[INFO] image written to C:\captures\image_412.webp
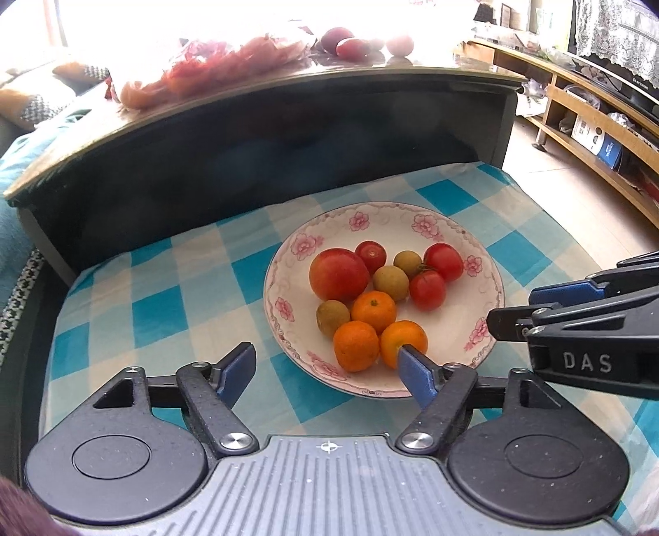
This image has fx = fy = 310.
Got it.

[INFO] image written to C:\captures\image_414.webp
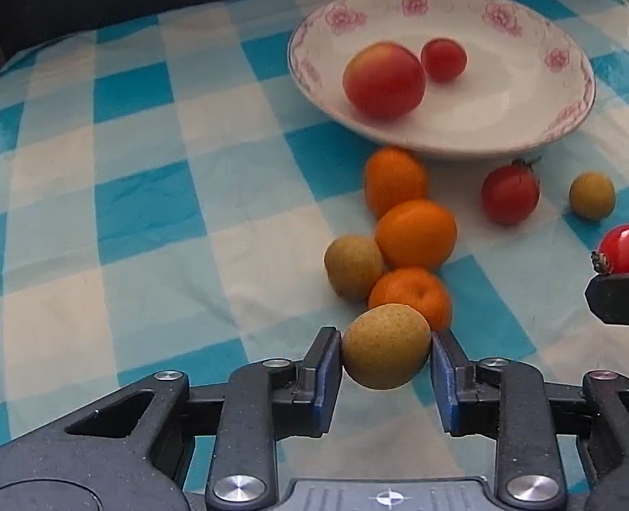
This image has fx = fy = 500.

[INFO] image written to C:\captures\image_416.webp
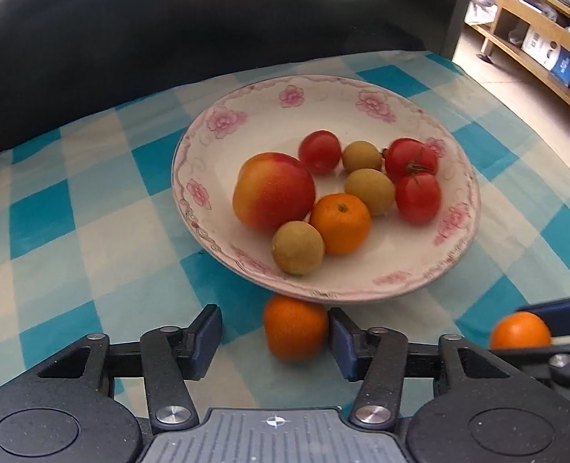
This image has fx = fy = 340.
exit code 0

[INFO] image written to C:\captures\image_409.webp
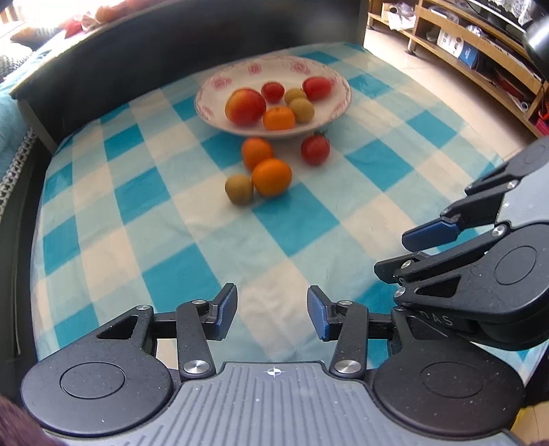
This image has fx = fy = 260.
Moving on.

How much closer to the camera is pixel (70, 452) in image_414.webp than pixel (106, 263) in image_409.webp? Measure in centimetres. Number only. 12.8
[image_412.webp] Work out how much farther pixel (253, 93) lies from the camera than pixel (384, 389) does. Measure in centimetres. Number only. 5.2
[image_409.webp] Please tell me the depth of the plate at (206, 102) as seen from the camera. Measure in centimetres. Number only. 27.1
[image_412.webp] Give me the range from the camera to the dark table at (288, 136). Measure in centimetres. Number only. 28.3
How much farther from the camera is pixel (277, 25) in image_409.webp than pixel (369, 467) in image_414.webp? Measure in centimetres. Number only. 15.8
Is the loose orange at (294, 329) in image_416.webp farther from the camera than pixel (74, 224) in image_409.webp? no
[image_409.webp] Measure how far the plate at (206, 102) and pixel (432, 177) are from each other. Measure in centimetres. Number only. 27.0
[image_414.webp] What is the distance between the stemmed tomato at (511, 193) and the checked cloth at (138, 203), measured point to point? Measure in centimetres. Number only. 18.6
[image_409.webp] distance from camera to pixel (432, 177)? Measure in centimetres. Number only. 23.0
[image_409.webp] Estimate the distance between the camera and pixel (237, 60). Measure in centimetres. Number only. 36.1
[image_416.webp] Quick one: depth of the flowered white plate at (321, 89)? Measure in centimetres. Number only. 24.2
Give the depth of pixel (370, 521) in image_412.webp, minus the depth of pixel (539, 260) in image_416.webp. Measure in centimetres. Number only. -15.0
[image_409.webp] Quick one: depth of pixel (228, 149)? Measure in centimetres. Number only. 26.2
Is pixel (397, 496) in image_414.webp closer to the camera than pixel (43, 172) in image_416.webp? yes
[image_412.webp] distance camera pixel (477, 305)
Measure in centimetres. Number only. 22.0
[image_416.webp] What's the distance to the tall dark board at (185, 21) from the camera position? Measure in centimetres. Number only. 23.5
